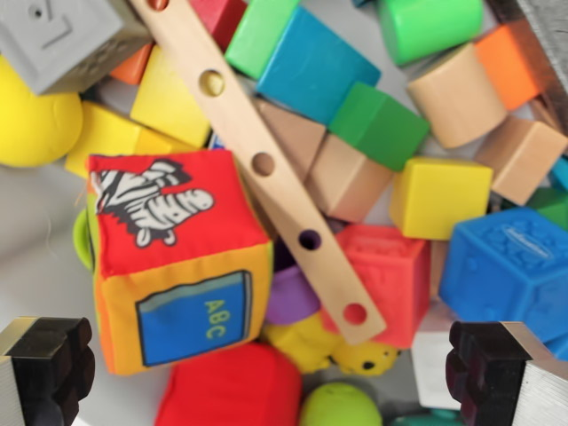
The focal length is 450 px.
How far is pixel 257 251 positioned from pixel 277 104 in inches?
3.95

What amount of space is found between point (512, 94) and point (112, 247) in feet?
0.776

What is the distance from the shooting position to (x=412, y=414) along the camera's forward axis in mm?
354

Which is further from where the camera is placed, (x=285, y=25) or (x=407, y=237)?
(x=407, y=237)

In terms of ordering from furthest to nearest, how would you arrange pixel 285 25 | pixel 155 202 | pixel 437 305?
pixel 437 305 > pixel 285 25 > pixel 155 202

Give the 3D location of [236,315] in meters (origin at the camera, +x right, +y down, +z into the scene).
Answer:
(-0.026, 0.049, 0.217)

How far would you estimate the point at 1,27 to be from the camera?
0.680ft

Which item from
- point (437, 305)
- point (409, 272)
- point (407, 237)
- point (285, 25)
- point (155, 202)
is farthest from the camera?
point (437, 305)

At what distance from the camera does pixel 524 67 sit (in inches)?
10.32

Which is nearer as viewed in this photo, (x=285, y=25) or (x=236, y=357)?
(x=285, y=25)

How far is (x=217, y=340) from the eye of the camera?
0.222m

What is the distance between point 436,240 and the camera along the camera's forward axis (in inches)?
11.28

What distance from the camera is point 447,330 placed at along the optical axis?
0.278 m

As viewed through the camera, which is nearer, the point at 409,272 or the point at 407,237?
the point at 409,272

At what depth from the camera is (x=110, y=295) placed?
176 millimetres

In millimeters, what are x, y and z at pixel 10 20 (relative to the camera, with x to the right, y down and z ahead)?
(-128, -89, 207)

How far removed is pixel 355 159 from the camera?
0.274 meters

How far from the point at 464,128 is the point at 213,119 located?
5.59 inches

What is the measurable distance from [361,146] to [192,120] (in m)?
0.103

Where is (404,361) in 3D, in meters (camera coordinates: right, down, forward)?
(0.087, 0.113, 0.345)

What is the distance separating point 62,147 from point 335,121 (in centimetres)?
15.7

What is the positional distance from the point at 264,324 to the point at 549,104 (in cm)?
22.7

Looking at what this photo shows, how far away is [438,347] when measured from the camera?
0.280m
